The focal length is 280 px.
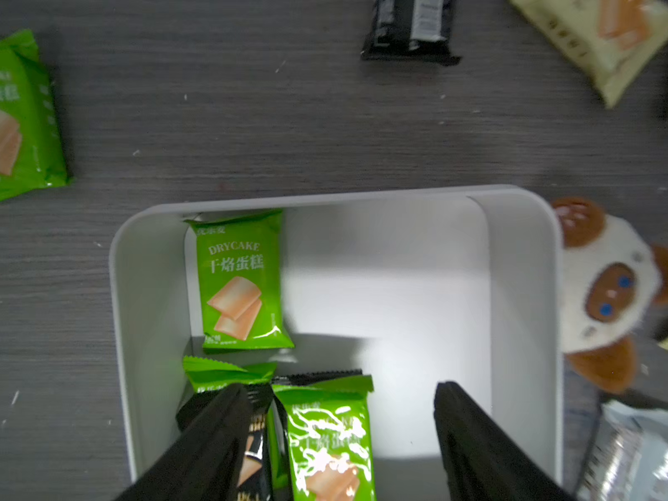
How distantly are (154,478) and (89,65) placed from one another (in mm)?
203

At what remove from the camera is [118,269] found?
4.60 inches

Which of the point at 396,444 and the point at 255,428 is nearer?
the point at 255,428

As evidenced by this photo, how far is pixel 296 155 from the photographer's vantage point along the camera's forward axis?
0.544ft

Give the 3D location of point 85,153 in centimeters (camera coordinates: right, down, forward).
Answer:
(-14.6, -5.3, 16.2)

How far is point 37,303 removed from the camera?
16.8cm

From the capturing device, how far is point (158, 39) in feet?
0.518

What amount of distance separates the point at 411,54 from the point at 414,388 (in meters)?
0.183

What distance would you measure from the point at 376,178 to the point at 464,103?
0.221 ft

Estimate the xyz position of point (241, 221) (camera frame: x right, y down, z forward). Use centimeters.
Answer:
(-4.8, -1.4, 14.6)

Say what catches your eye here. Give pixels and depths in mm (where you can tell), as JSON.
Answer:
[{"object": "storage box", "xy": [522, 278]}, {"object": "green packet", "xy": [239, 282], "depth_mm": 145}, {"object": "black packet", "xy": [255, 447], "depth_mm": 136}]

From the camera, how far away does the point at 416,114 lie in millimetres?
166

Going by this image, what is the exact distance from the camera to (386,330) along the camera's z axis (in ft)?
0.565

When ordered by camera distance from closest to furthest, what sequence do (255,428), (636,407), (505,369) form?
(255,428)
(505,369)
(636,407)

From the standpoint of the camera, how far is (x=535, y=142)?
0.558 feet

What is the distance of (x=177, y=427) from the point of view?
0.150 m

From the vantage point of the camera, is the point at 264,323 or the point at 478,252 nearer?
the point at 264,323

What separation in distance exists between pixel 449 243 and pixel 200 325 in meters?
0.157
